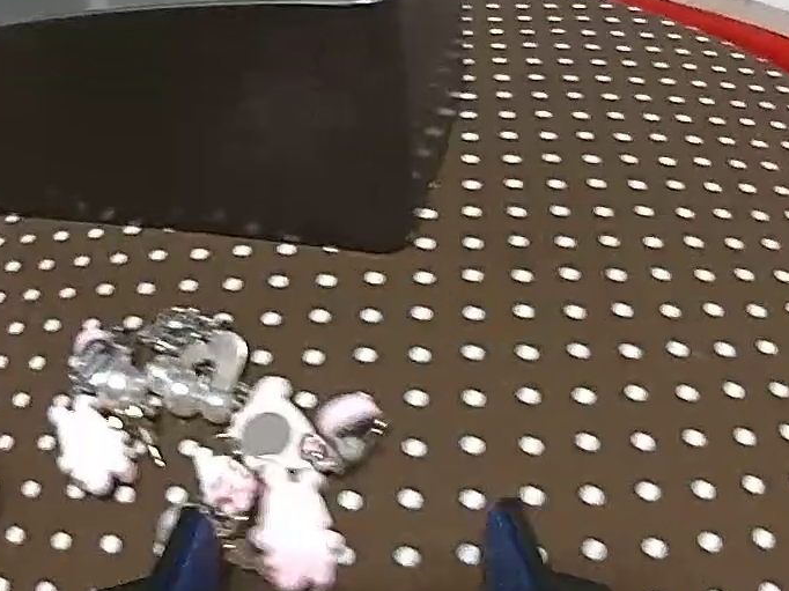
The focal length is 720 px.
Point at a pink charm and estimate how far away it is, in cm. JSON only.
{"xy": [295, 538], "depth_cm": 12.8}
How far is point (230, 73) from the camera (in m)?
0.150
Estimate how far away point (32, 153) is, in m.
0.188
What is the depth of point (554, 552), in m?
0.129
